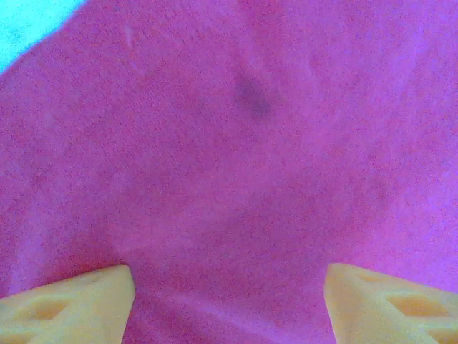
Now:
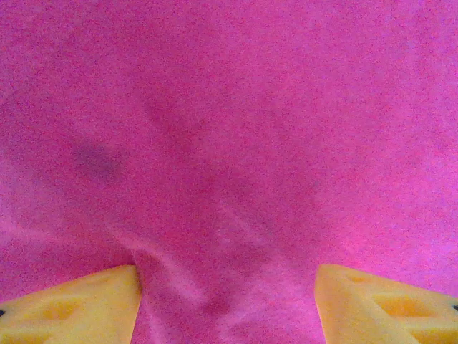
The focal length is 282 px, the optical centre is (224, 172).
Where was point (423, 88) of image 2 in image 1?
out of view
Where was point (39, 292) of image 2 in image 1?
on the gripper
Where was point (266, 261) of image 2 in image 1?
hidden
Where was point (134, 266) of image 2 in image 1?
on the gripper
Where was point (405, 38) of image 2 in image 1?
out of view
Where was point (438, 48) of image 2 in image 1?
out of view
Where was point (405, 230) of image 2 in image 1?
out of view
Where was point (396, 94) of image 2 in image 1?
out of view
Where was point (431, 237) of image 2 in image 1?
out of view
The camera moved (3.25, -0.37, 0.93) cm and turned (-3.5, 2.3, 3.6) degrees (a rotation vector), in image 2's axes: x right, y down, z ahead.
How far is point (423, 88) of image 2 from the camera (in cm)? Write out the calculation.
Match in image 1: out of view, so can't triangulate
Depth: about 9.3 cm
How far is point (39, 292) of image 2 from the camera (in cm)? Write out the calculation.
Match in image 1: it moves with the camera, so can't triangulate
Depth: about 7.0 cm
